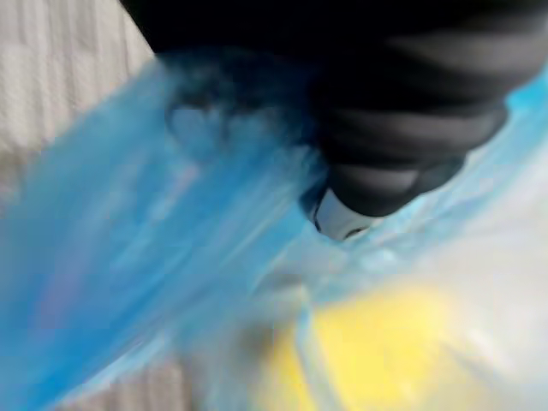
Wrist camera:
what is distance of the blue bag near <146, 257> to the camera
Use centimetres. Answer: 9.9 cm
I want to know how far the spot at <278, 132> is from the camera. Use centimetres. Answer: 8.0 cm
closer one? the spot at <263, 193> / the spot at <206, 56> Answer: the spot at <206, 56>
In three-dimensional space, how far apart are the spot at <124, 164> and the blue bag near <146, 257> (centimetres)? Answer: 3.5 cm
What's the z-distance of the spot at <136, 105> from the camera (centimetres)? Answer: 8.4 cm
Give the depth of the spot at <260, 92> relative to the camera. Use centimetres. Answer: 7.2 cm
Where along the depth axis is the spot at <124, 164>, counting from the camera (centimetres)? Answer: 9.1 cm
